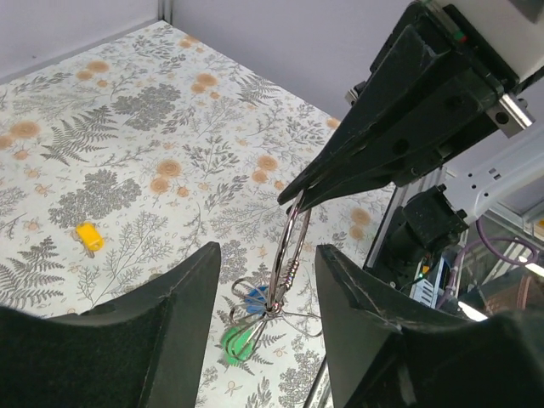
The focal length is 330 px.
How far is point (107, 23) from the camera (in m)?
0.742
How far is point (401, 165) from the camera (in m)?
0.206
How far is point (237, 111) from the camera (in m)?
0.704
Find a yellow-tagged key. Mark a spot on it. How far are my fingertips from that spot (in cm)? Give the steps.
Where the fingertips would meet: at (265, 250), depth ≈ 14.9 cm
Yellow-tagged key: at (86, 229), depth ≈ 46.0 cm
Forward = object depth − fingertip depth = 46.0 − 14.9 = 31.1 cm
Right of the fingertips ≈ -25.9 cm
Down from the fingertips ≈ 1.1 cm
Total distance = √(forward² + right² + down²) = √(31.1² + (-25.9)² + 1.1²) = 40.5 cm
